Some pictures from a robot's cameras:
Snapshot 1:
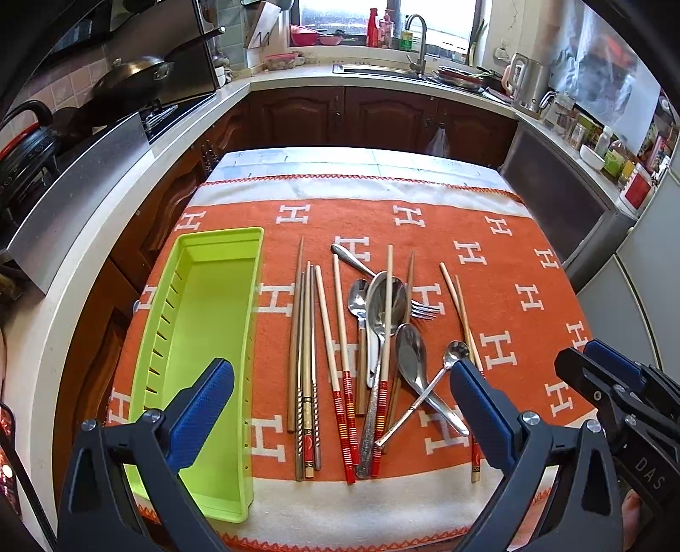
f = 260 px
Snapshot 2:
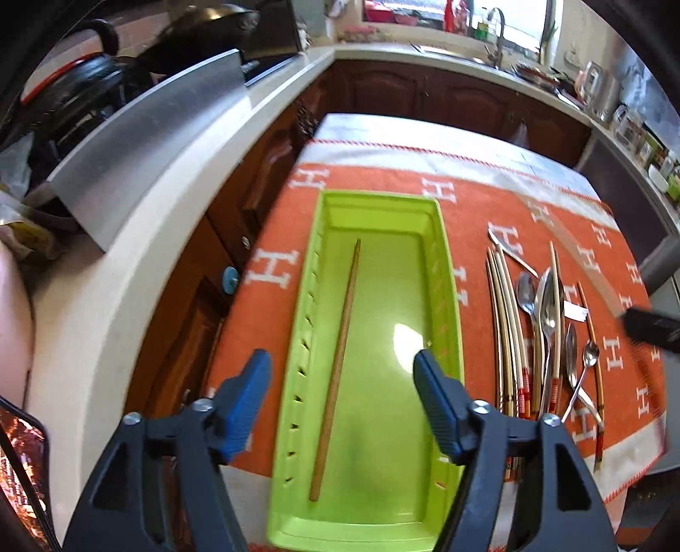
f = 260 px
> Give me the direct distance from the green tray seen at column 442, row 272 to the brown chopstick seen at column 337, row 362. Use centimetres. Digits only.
11.6
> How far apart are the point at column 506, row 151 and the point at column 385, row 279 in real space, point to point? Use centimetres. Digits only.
43.7
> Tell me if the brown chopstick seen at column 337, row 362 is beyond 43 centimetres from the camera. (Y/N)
N
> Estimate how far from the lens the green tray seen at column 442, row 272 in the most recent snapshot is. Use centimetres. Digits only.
21.0
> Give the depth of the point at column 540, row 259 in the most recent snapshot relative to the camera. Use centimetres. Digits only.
25.7
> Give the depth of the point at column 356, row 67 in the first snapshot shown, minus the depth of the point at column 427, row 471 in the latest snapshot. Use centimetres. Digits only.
77.6
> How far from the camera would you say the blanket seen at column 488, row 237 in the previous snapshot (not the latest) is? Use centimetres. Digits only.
36.9
